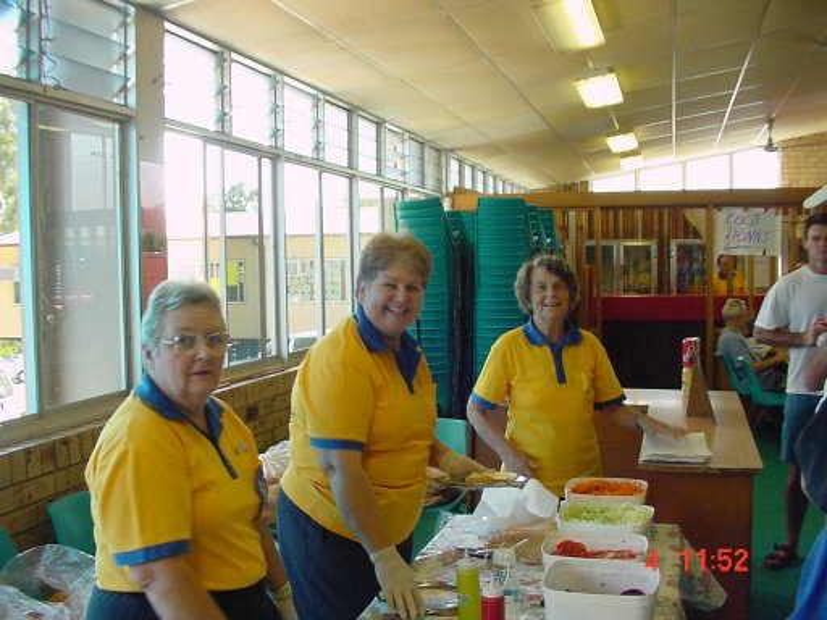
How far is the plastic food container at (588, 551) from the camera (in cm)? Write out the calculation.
Edges: (541, 551), (648, 542)
True span ≈ 24.6 cm
Apparent span = sqrt((648 - 541)^2 + (551 - 542)^2) = 107 px
Focal length ≈ 820 px
Depth = focal length * true span / apparent span = 820 * 24.6 / 107 = 188.5 cm
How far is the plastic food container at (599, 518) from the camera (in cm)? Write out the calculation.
Edges: (557, 515), (653, 519)
True span ≈ 24.2 cm
Apparent span = sqrt((653 - 557)^2 + (519 - 515)^2) = 96 px
Depth = focal length * true span / apparent span = 820 * 24.2 / 96 = 206.7 cm
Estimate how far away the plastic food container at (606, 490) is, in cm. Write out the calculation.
Edges: (565, 489), (647, 491)
True span ≈ 22.8 cm
Apparent span = sqrt((647 - 565)^2 + (491 - 489)^2) = 82 px
Depth = focal length * true span / apparent span = 820 * 22.8 / 82 = 228.0 cm
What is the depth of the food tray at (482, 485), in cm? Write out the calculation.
Edges: (445, 486), (528, 482)
True span ≈ 24.2 cm
Apparent span = sqrt((528 - 445)^2 + (486 - 482)^2) = 83 px
Depth = focal length * true span / apparent span = 820 * 24.2 / 83 = 239.1 cm
